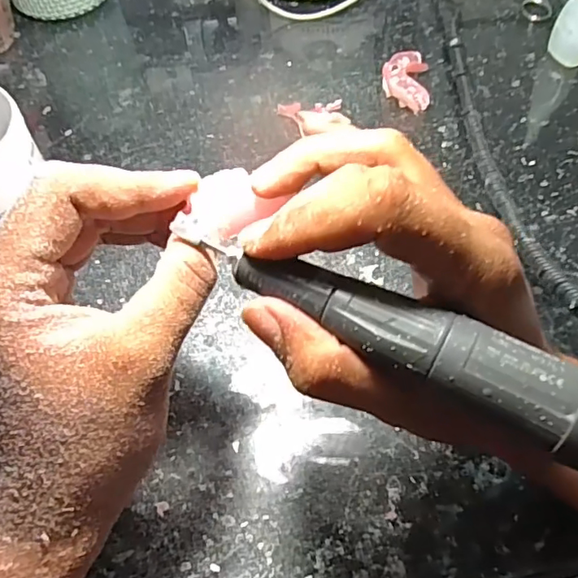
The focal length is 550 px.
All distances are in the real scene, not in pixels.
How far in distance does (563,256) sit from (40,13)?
0.46 metres

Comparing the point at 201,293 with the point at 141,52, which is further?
the point at 141,52

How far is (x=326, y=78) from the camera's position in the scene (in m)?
0.43

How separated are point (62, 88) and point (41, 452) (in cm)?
34.7

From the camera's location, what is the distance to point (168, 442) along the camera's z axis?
0.908 ft

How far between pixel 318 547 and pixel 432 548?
0.171 feet

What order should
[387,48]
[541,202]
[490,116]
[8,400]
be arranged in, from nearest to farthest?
[8,400]
[541,202]
[490,116]
[387,48]

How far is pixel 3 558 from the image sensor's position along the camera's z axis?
7.09 inches

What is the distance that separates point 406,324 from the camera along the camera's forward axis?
0.16 meters

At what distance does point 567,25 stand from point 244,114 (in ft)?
0.82

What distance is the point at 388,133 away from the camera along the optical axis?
197 mm

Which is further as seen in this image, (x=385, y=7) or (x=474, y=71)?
(x=385, y=7)

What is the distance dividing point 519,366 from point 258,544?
0.16 metres

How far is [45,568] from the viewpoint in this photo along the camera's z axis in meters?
0.18

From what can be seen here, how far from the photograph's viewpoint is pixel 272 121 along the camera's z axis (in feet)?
1.34

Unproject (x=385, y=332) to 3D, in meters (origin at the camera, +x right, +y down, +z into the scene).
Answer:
(0.029, 0.013, 0.161)

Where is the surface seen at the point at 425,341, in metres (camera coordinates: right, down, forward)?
(0.040, 0.015, 0.157)

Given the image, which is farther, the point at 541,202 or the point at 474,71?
the point at 474,71

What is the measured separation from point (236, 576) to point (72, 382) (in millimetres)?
128

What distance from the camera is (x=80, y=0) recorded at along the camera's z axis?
47.4cm

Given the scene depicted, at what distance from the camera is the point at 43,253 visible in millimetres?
174

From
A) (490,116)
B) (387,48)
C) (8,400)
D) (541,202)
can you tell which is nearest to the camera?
(8,400)

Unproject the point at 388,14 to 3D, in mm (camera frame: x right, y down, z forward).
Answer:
(86, -235, 478)
